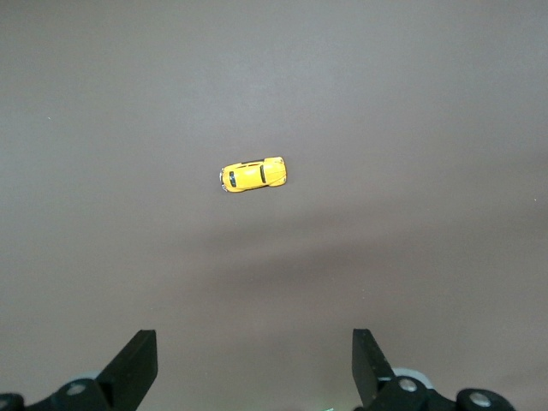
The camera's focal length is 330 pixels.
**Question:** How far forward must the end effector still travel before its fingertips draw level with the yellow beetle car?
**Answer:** Approximately 38.0 centimetres

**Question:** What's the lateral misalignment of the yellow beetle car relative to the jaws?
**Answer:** Left by 5.2 centimetres

